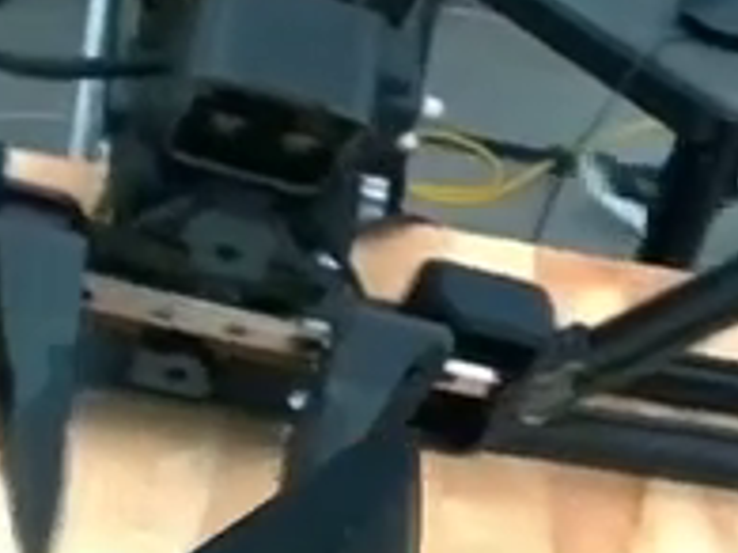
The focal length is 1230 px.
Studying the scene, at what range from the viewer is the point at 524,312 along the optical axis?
338 mm

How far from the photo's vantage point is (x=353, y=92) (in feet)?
0.954

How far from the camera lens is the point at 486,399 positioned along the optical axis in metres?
0.356

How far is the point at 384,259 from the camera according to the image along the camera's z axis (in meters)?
0.635

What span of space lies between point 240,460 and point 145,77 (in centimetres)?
22.5

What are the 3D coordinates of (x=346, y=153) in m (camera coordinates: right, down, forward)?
(-0.005, -0.030, 0.306)

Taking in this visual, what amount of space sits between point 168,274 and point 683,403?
323mm

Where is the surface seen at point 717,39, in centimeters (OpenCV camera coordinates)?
(23.2, -15.7, 79.3)

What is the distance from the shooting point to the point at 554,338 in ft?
1.117

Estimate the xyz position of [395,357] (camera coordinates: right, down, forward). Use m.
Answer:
(0.008, 0.021, 0.323)

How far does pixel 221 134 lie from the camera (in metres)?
0.306

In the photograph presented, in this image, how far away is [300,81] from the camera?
0.939ft

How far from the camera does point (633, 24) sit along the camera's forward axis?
808mm

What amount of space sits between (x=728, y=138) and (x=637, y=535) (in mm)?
330

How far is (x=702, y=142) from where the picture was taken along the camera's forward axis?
76.3 centimetres
